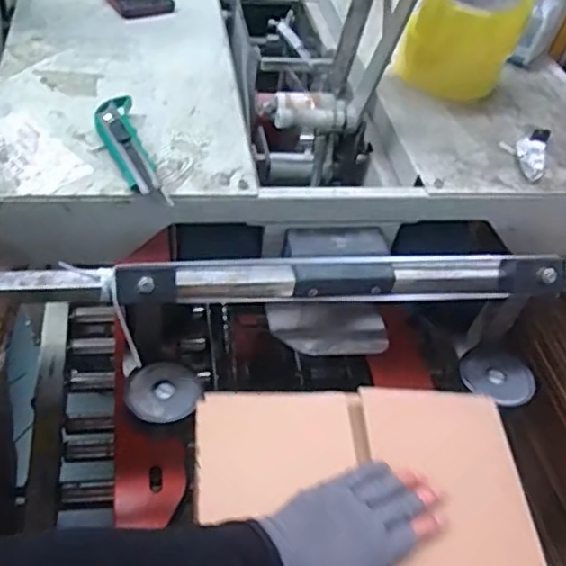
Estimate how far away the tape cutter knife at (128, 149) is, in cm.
59.5
